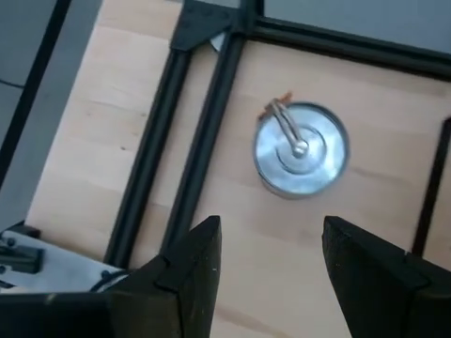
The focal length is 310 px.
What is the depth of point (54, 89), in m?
0.984
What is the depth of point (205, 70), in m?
0.348
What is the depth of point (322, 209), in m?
0.318
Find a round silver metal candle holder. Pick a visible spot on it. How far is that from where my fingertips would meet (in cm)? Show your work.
Where the fingertips would meet: at (269, 225), depth ≈ 11.0 cm
Round silver metal candle holder: at (302, 144), depth ≈ 23.8 cm
Ahead = object depth - fingertip depth = 23.8 - 11.0 = 12.8 cm
Right of the fingertips ≈ 3.7 cm
Down from the fingertips ≈ -4.1 cm
Straight-line distance = sqrt(ahead^2 + right^2 + down^2) = sqrt(12.8^2 + 3.7^2 + (-4.1)^2) = 13.9 cm
